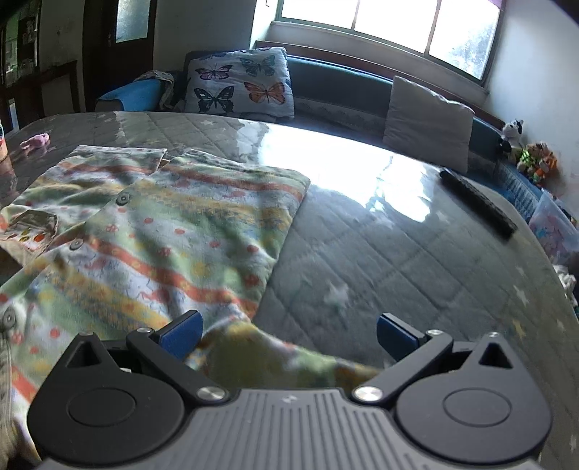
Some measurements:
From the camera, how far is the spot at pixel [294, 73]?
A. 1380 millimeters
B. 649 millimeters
A.
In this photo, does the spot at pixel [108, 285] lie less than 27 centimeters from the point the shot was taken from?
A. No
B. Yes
B.
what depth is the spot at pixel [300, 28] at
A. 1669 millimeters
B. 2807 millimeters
A.
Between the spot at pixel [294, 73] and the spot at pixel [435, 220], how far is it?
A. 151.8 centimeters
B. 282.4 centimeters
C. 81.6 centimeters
A.
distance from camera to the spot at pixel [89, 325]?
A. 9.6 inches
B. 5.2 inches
B.
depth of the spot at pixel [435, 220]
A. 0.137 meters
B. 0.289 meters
B.
